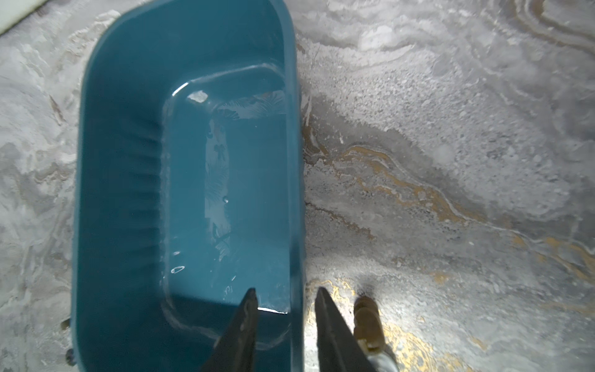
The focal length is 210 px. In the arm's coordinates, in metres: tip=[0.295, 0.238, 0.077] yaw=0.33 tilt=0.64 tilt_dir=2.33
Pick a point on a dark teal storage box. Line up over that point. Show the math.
Dark teal storage box: pixel (189, 217)
Going straight down, the gripper lands at: (289, 300)
Error right in the picture ≈ -0.114 m
Error up in the picture ≈ 0.031 m
Picture right, in the arm's axes = (cos(yaw), sin(yaw)) = (cos(0.33), sin(0.33)) = (0.946, 0.324)
Picture up, in the arm's axes = (-sin(yaw), cos(yaw)) = (-0.324, 0.946)
Move = error right × picture right + error up × picture up = -0.114 × (0.946, 0.324) + 0.031 × (-0.324, 0.946) = (-0.118, -0.008) m
New position = tip + move = (0.295, 0.238) + (-0.118, -0.008) = (0.177, 0.230) m
Length of the move = √((-0.118)² + (-0.008)²) = 0.118 m
Lined up to begin with (within 0.02 m)? 0.118 ≥ 0.02, so no
